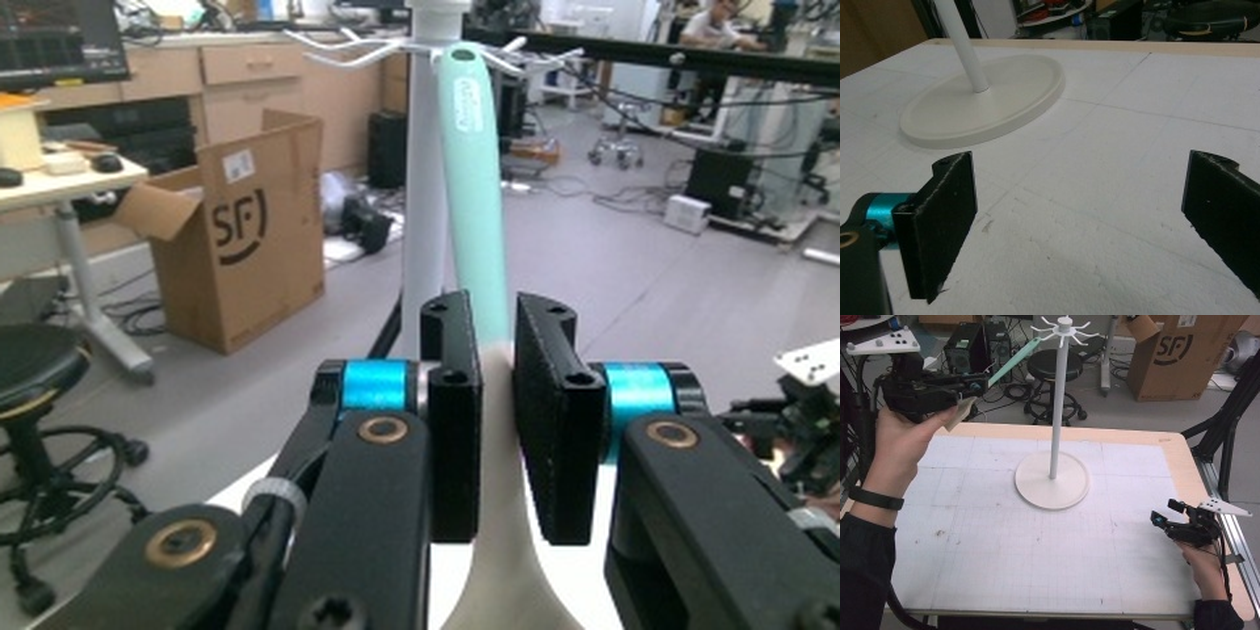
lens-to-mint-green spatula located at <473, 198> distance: 12 cm
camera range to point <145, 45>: 221 cm
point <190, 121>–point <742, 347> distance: 237 cm
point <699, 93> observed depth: 411 cm
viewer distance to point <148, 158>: 236 cm
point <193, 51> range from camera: 237 cm
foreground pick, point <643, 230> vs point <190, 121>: Point <190, 121>
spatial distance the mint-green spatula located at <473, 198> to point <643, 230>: 313 cm
